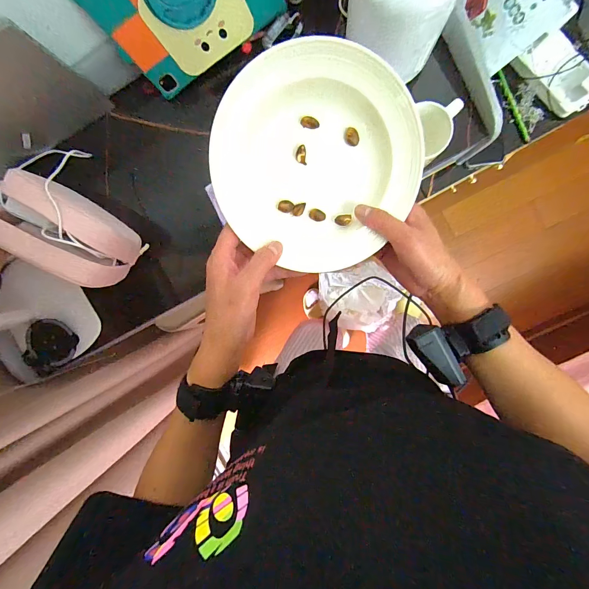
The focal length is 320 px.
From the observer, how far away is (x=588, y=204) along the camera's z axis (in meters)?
1.324

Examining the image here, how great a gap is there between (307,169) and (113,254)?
0.403 metres

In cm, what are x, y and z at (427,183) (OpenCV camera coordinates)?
(28.9, -24.2, 70.3)

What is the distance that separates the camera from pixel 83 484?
1.912ft

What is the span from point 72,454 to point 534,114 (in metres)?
1.153

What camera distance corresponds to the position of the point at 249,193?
0.319 meters

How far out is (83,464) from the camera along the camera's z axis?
0.619m

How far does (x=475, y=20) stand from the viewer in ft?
1.870

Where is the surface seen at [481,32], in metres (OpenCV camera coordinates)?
(0.334, -0.467, 0.576)

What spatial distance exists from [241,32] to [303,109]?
0.360 metres

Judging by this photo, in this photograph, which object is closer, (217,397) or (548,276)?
(217,397)

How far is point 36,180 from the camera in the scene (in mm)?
498

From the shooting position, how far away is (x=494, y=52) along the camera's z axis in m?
0.590

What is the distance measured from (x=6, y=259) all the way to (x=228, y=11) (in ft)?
2.042

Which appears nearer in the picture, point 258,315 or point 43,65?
point 43,65

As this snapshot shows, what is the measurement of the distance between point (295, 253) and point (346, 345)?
3.533 feet

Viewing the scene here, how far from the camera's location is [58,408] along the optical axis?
0.621 m

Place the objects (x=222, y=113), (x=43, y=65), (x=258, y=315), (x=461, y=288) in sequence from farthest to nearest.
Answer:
(x=258, y=315), (x=43, y=65), (x=461, y=288), (x=222, y=113)

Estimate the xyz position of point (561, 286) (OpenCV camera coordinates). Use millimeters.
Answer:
(1148, -34, 1390)

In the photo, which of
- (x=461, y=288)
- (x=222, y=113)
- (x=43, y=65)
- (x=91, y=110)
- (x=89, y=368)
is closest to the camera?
(x=222, y=113)

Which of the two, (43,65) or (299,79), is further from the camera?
(43,65)

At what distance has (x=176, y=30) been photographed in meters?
0.505

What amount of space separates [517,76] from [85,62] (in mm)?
817
